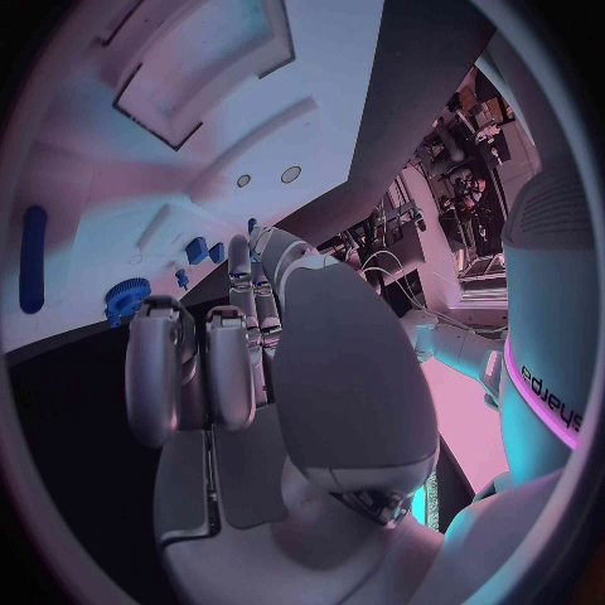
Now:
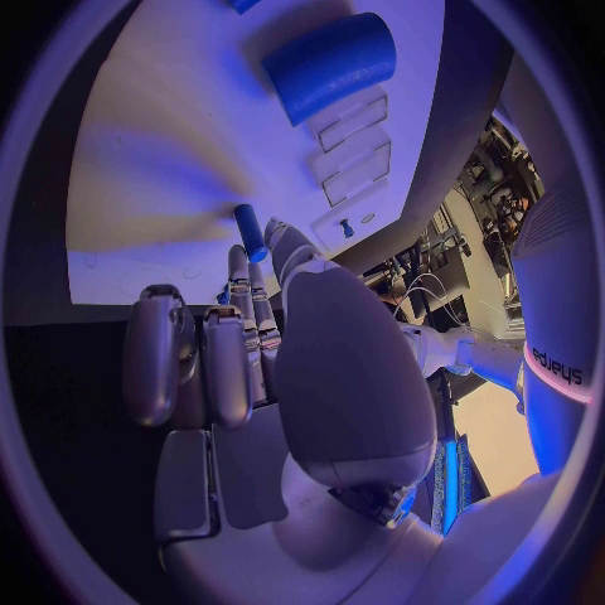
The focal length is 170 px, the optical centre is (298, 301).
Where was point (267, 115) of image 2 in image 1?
out of view
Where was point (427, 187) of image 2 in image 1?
[388, 138]
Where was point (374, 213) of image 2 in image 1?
[301, 167]
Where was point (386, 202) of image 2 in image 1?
[321, 150]
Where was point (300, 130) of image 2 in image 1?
out of view
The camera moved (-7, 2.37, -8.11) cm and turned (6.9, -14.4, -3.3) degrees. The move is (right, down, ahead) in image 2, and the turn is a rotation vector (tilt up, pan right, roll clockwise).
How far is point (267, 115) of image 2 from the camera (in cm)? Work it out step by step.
Same point in image 1: out of view, so can't triangulate
Depth ≈ 7.6 cm
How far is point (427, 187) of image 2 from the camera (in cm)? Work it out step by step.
Same point in image 1: (388, 138)
Lens distortion: too large to triangulate
Depth ≈ 22.6 cm
